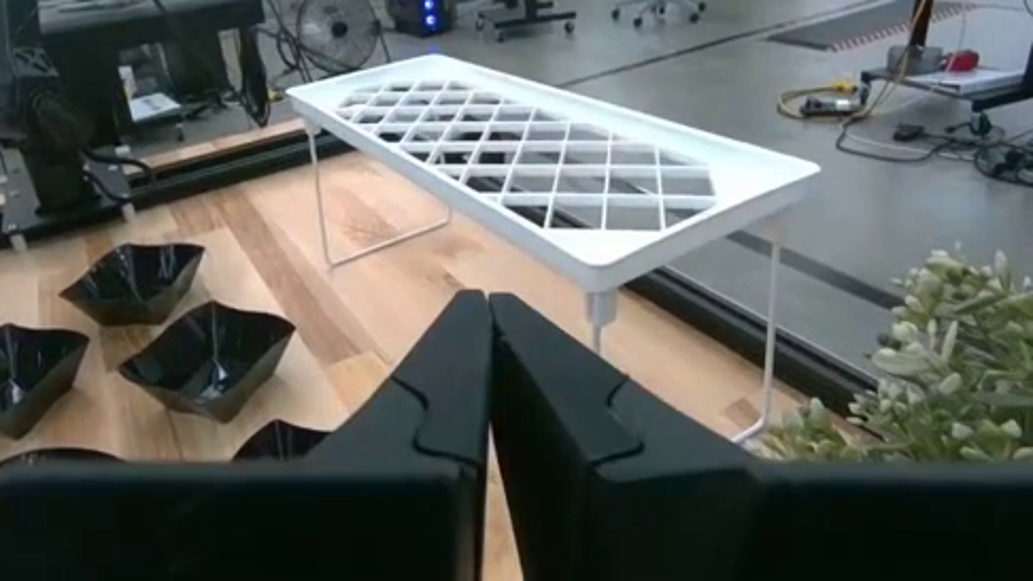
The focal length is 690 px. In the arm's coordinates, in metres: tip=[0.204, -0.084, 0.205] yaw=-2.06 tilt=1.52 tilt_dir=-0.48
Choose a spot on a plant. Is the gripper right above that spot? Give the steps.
Plant: pixel (985, 396)
Spot straight below the gripper: below the picture
Gap right in the picture ≈ 0.099 m
Gap up in the picture ≈ 0.018 m
Picture right, in the arm's axes = (cos(yaw), sin(yaw)) = (cos(-2.06), sin(-2.06)) = (-0.470, -0.883)
Picture up, in the arm's axes = (-sin(yaw), cos(yaw)) = (0.883, -0.470)
Move = gap right · picture right + gap up · picture up = 0.099 · (-0.470, -0.883) + 0.018 · (0.883, -0.470) = (-0.031, -0.096) m
Goal = tip + move = (0.204, -0.084) + (-0.031, -0.096) = (0.173, -0.180) m
Length of the move = √((-0.031)² + (-0.096)²) = 0.101 m
Lined up (within 0.02 m)? 0.101 ≥ 0.02, so no
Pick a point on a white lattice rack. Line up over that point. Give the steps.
White lattice rack: pixel (636, 177)
Spot straight below the gripper: below the picture
Gap right in the picture ≈ 0.087 m
Gap up in the picture ≈ 0.223 m
Picture right, in the arm's axes = (cos(yaw), sin(yaw)) = (cos(-2.06), sin(-2.06)) = (-0.470, -0.883)
Picture up, in the arm's axes = (-sin(yaw), cos(yaw)) = (0.883, -0.470)
Move = gap right · picture right + gap up · picture up = 0.087 · (-0.470, -0.883) + 0.223 · (0.883, -0.470) = (0.156, -0.182) m
Goal = tip + move = (0.204, -0.084) + (0.156, -0.182) = (0.360, -0.266) m
Length of the move = √(0.156² + (-0.182)²) = 0.240 m
Already lined up (within 0.02 m)? 0.240 ≥ 0.02, so no
